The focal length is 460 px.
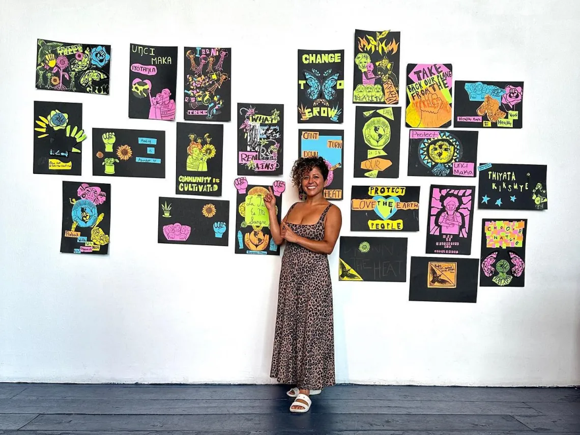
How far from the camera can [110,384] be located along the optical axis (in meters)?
3.29

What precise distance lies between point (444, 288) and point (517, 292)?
0.55 m

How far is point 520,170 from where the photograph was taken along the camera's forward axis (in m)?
3.37

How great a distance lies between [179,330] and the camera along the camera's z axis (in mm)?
3334

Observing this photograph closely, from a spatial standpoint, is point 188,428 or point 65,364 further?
point 65,364

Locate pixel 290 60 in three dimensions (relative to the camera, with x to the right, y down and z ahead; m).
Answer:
(0.00, -1.14, 3.31)

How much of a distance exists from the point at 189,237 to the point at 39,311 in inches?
47.1

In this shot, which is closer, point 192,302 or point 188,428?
point 188,428

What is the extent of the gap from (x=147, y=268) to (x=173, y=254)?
22 cm

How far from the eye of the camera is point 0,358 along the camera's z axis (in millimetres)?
3291

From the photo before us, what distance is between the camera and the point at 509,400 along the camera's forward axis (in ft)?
10.3

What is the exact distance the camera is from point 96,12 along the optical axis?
10.7 ft

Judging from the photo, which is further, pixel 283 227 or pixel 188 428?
pixel 283 227

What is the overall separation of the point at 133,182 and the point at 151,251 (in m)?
0.51

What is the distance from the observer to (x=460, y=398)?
315 centimetres

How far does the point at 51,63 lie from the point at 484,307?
11.8 feet

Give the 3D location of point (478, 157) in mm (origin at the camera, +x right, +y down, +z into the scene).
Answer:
(1381, -436, 3355)

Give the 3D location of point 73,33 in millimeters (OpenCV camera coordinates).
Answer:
(-1547, -1312, 3271)

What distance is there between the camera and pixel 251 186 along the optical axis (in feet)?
10.9

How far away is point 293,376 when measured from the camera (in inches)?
120

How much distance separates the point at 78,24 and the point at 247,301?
2.33 metres
